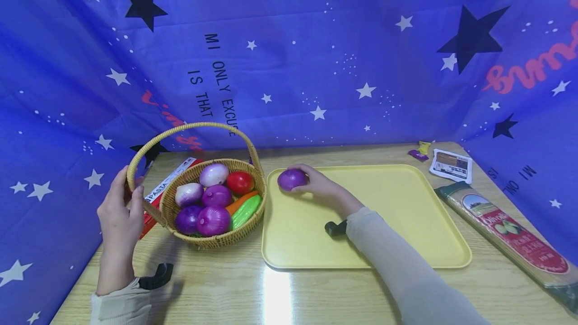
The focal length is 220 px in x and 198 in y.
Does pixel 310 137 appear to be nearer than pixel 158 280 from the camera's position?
No

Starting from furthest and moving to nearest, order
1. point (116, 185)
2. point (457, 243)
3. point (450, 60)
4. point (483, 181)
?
point (483, 181)
point (450, 60)
point (457, 243)
point (116, 185)

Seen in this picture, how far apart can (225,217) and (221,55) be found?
15.70 inches

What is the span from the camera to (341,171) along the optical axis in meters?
0.65

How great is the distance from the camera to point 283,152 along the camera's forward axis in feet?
2.49

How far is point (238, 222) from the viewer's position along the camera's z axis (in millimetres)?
489

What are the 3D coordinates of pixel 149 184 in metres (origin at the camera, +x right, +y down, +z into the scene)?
(-0.400, 0.076, 0.682)

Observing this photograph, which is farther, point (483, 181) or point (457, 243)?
point (483, 181)

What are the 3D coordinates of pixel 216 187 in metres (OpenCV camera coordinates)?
(-0.155, 0.069, 0.549)

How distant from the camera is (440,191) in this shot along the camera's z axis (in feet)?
1.85

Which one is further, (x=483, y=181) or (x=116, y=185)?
(x=483, y=181)

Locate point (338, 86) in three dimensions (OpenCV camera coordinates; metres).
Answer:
(0.152, -0.219, 0.572)

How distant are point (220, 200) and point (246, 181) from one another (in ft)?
0.29

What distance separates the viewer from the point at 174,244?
1.730ft

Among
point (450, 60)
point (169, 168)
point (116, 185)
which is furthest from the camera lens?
point (169, 168)

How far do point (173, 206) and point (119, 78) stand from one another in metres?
0.36

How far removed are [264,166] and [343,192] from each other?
0.28 m

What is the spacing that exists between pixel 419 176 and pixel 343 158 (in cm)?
21.4

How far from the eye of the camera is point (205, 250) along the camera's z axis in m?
0.51

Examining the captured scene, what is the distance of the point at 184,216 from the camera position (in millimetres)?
502

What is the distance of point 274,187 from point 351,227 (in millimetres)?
242

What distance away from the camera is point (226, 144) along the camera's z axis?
2.187 feet

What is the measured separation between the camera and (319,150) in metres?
0.77
